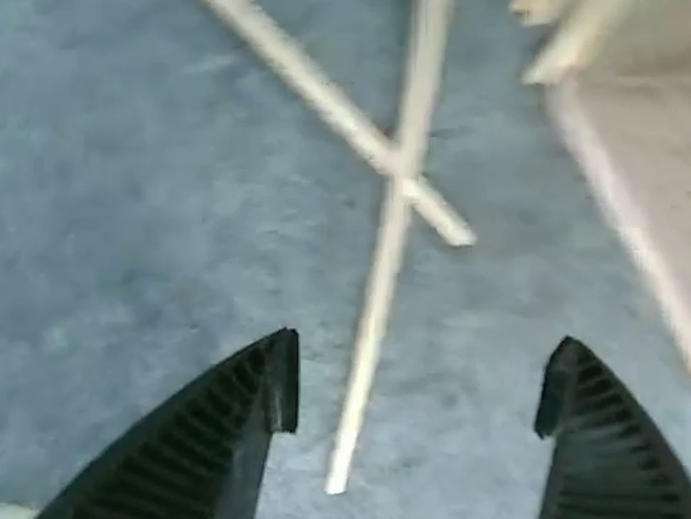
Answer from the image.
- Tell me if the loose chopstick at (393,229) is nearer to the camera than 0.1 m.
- No.
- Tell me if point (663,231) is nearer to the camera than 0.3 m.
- Yes.
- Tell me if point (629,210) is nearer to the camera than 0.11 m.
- No.
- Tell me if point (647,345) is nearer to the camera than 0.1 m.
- No.
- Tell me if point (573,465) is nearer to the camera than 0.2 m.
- Yes.
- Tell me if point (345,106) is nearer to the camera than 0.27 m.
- Yes.
